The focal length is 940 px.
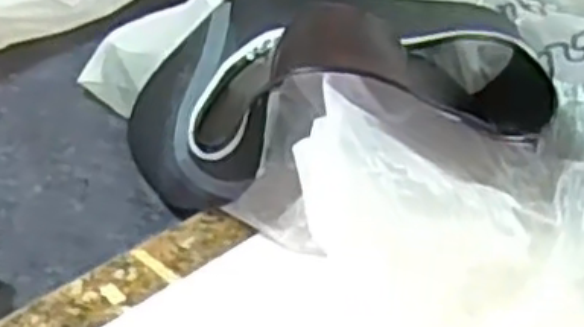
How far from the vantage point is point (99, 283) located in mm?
474

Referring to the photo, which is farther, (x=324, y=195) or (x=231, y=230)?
(x=231, y=230)

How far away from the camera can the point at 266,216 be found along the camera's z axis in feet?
1.667

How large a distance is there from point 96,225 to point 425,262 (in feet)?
0.679

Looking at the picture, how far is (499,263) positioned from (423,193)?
1.86 inches

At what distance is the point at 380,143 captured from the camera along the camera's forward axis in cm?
43.7

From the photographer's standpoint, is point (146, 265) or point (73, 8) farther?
point (73, 8)

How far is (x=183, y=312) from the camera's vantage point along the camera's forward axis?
18.09 inches

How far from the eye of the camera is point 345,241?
0.437m

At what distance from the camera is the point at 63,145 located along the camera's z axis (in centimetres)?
59.9

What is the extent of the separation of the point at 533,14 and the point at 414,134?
0.392 feet

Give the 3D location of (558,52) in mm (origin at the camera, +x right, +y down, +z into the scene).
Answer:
(146, -61, 519)

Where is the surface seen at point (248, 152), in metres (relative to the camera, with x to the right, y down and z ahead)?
(-0.024, -0.006, 0.514)

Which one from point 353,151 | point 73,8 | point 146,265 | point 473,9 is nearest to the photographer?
point 353,151

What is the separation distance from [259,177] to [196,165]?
38mm

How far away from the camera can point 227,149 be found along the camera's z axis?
484 mm

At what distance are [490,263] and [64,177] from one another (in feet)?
0.891

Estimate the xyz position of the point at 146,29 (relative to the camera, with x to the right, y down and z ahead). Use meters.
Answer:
(-0.095, -0.088, 0.611)

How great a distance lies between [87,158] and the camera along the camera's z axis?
1.925 feet

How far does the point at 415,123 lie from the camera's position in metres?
0.493

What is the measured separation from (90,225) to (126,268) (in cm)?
6.9

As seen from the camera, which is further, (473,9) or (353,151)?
(473,9)

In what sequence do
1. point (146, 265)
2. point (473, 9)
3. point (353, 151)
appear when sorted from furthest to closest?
point (473, 9)
point (146, 265)
point (353, 151)
